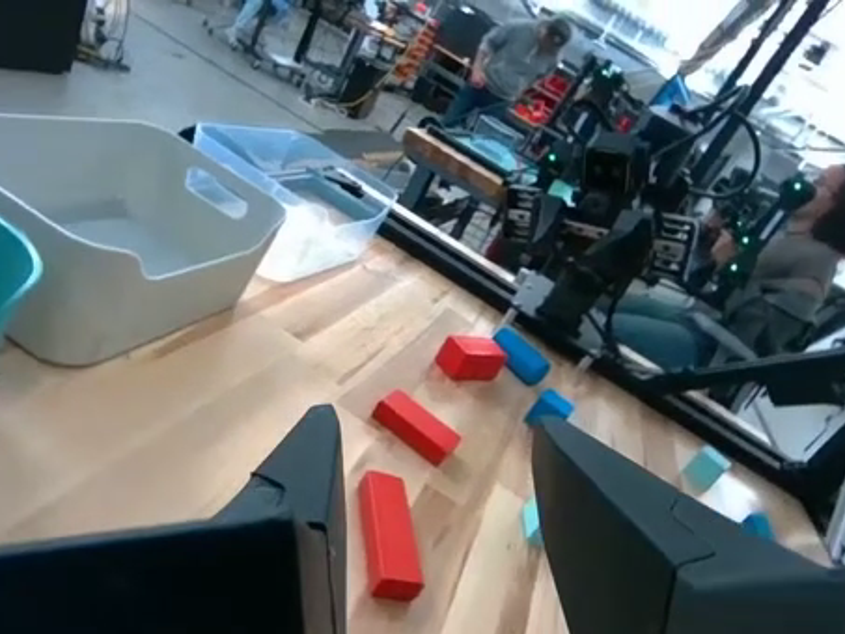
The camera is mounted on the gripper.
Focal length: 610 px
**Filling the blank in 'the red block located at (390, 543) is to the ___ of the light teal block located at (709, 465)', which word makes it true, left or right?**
Left

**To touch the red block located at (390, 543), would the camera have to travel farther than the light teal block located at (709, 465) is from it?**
No

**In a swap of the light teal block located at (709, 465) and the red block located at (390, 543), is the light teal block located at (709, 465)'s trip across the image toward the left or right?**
Left

